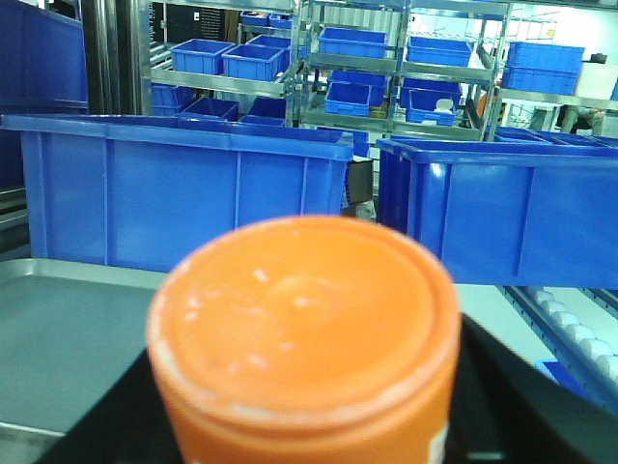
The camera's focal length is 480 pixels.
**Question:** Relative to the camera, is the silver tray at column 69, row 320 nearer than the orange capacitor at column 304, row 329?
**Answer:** No.

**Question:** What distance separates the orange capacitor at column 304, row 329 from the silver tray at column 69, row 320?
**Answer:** Estimated: 0.413 meters.

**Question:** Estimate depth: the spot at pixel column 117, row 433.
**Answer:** 0.075 meters, roughly.

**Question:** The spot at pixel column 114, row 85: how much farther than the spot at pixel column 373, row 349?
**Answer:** Roughly 0.893 meters farther from the camera.

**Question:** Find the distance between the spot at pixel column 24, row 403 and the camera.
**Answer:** That's 0.310 meters.

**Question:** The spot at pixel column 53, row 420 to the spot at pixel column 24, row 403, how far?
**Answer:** My estimate is 0.029 meters.

